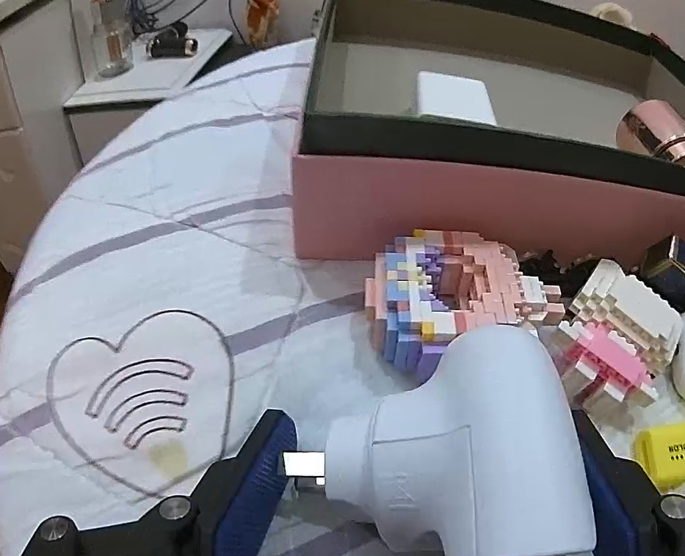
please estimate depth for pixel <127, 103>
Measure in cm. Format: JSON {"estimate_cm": 81.6}
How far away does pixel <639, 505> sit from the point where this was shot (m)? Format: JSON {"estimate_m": 0.060}
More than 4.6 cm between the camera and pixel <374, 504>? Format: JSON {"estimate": true}
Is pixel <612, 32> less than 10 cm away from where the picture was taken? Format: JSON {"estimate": false}
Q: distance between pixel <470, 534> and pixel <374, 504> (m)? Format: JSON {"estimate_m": 0.025}
